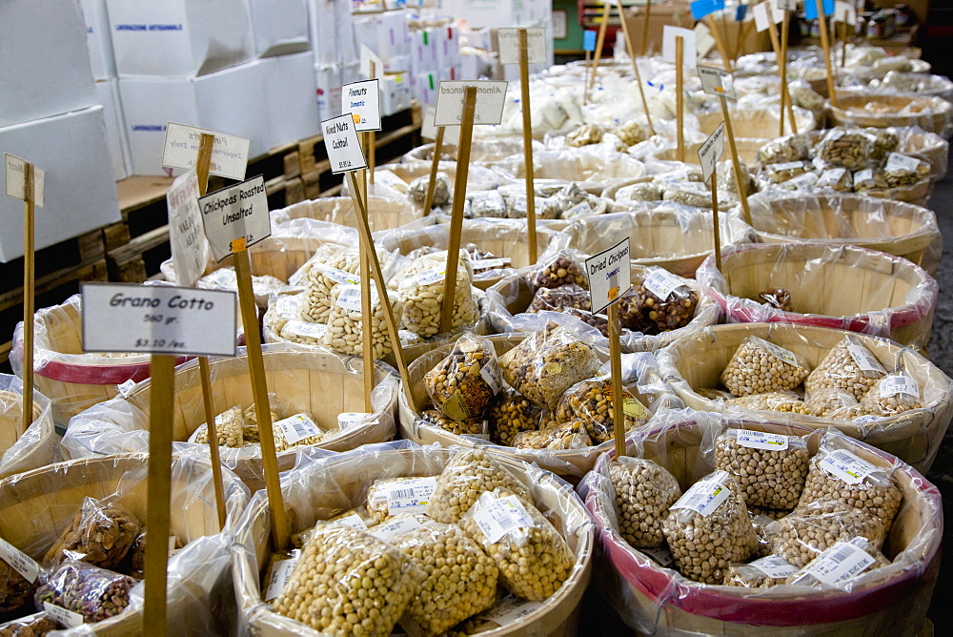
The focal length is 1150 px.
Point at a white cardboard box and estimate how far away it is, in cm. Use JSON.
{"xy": [193, 108], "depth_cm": 260.5}
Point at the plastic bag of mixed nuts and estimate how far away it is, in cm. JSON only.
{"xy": [86, 591], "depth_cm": 129.4}
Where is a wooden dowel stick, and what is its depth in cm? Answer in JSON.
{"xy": [260, 394], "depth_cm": 132.8}
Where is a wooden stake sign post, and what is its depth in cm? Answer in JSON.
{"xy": [353, 162], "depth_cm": 155.8}
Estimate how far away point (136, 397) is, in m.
1.63
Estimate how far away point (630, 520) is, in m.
1.42
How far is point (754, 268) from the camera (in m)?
2.14
